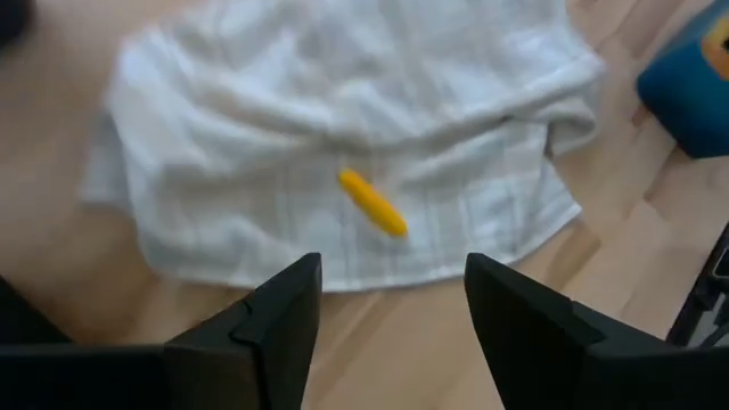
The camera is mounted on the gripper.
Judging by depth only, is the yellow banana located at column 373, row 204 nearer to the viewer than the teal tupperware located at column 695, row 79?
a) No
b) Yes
b) Yes
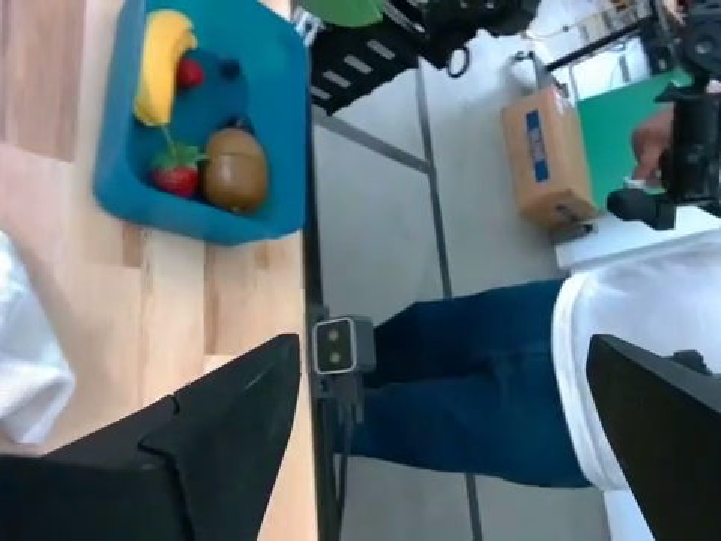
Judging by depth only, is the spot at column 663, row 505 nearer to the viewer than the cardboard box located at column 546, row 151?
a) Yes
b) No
a) Yes
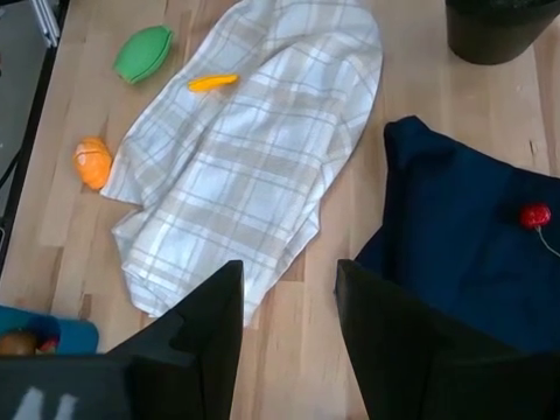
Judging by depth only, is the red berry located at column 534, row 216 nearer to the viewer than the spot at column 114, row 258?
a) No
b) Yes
b) Yes
